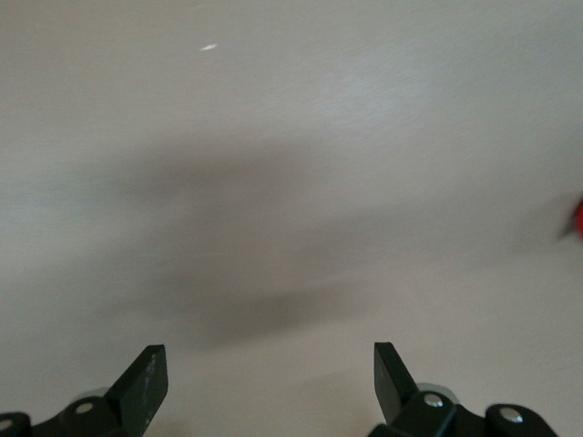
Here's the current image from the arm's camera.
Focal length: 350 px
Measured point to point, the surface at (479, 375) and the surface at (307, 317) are 12.8cm apart.
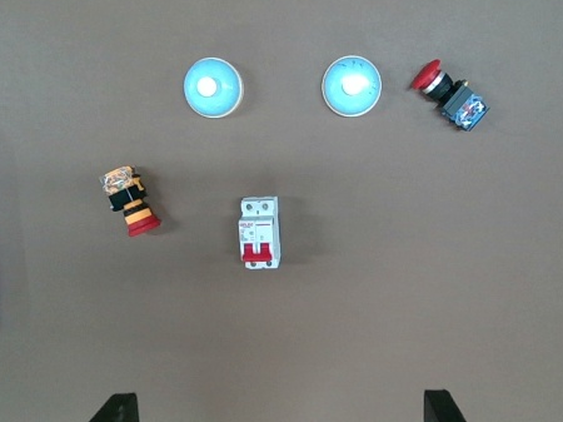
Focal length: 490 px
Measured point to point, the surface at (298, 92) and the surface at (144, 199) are 21.7cm apart.
